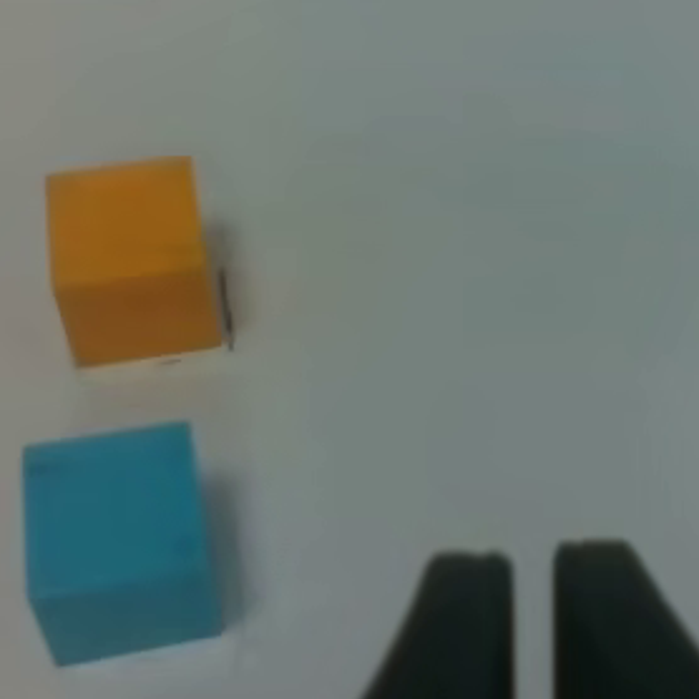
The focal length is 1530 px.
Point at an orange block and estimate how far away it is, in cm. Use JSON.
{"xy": [129, 275], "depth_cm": 41.0}
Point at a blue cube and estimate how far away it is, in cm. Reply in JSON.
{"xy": [119, 561], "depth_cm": 35.8}
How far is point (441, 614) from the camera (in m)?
0.103
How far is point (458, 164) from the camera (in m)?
0.495
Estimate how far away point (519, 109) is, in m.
0.511
